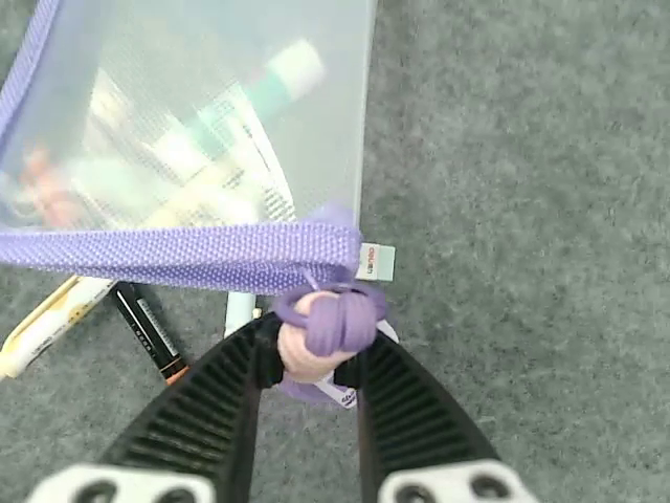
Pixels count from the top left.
Query: Is it the case that the point at (577,19) is closer to the camera than the pouch near (210,125)? Return a boolean.
Result: False
Query: Is it the case that the point at (637,101) is closer to the camera than the point at (356,124)? Return a boolean.
Result: False
Query: Is it the case that the point at (533,340) is closer to the camera than the point at (104,389)? Return a boolean.
Result: False
Query: Camera-to-point at (603,256) range? Reply in plain English.
Result: Its depth is about 24.3 cm.
